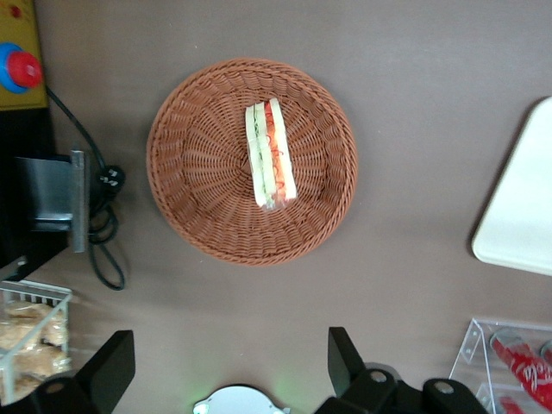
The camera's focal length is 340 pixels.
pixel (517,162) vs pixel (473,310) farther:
pixel (473,310)
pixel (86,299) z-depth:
24.3 inches
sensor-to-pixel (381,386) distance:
4.0 inches
